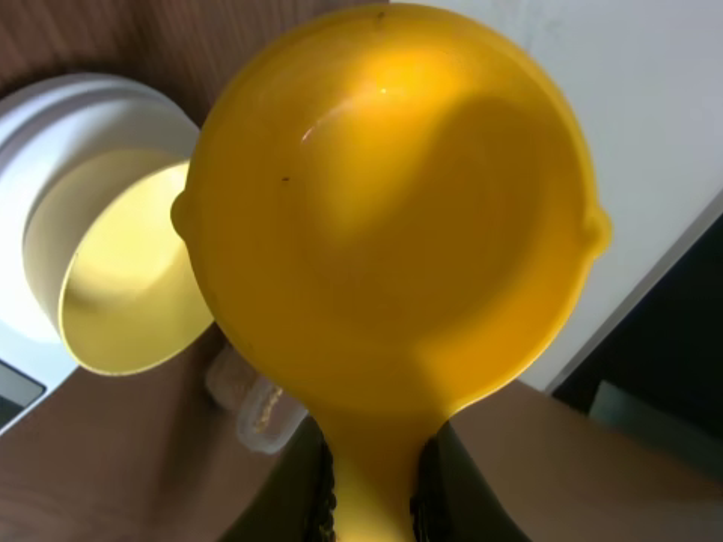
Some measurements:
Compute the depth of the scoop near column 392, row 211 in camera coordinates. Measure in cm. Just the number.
9.6
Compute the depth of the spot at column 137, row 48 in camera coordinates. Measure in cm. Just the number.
27.5
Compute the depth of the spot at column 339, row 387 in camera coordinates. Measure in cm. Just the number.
8.4
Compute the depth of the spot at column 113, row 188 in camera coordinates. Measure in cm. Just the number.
21.1
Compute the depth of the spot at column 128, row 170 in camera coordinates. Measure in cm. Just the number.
22.3
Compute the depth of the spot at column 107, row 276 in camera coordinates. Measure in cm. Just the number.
27.3
